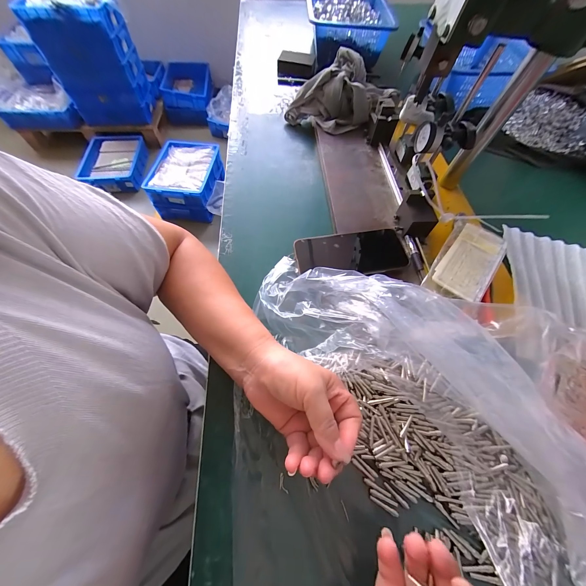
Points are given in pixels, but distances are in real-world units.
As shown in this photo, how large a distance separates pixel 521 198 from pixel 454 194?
0.191 meters

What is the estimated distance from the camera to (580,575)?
0.522ft

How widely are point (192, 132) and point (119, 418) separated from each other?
233.1 cm

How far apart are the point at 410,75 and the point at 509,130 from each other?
0.875 ft

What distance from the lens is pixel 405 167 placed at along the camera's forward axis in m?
0.474

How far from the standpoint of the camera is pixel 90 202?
21.9 centimetres

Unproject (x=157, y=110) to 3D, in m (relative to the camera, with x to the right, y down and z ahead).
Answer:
(-0.995, -1.338, 1.812)

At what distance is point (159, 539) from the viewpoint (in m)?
0.313

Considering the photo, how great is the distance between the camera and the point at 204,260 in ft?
1.041

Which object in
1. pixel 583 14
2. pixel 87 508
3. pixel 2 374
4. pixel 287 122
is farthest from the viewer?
pixel 287 122

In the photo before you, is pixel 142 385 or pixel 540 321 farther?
pixel 540 321

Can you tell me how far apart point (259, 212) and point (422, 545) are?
17.68 inches

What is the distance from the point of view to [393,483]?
0.256 m

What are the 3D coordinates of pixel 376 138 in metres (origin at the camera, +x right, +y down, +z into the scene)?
(0.170, -0.313, 0.501)

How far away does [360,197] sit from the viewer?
1.427 feet

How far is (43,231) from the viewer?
0.171 m

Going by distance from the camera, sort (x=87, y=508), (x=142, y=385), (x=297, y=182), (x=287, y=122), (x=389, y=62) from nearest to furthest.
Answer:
1. (x=87, y=508)
2. (x=142, y=385)
3. (x=297, y=182)
4. (x=287, y=122)
5. (x=389, y=62)

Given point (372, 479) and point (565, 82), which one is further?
point (565, 82)

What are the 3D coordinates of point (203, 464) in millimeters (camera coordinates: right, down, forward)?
(-94, 180, 260)

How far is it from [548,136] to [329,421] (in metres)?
0.775

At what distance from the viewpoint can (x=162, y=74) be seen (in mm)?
2087

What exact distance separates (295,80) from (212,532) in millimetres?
924

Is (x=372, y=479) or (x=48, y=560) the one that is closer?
(x=48, y=560)
